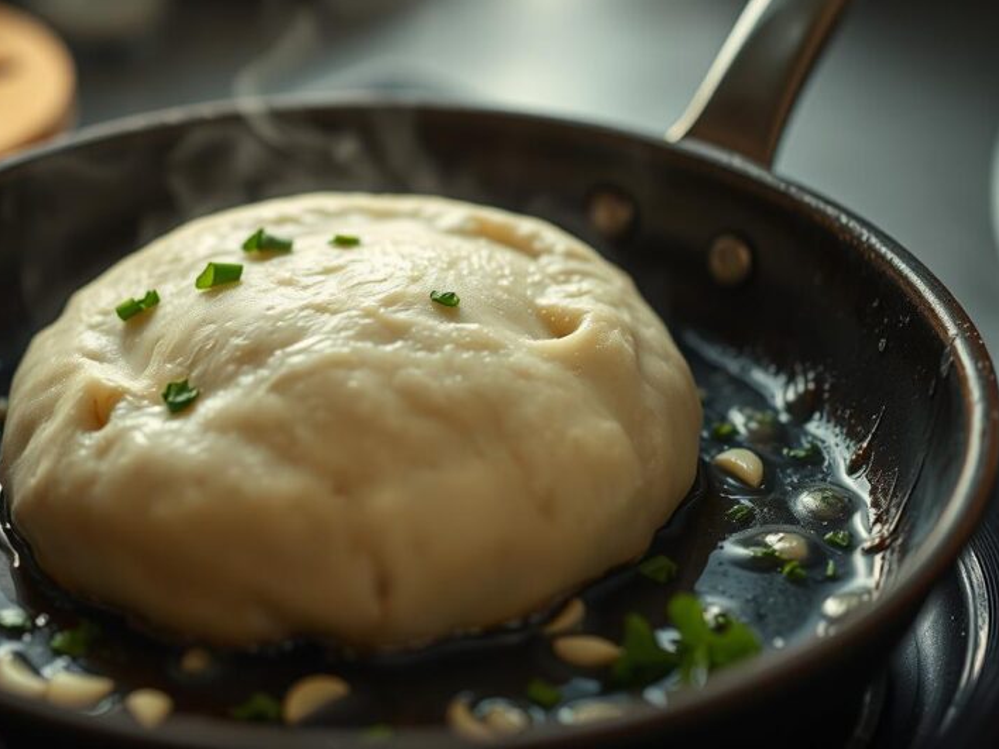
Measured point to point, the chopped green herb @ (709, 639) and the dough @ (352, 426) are 7.7 cm apart.
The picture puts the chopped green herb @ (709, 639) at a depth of 39.6 cm.
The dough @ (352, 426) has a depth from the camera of 40.9 cm.
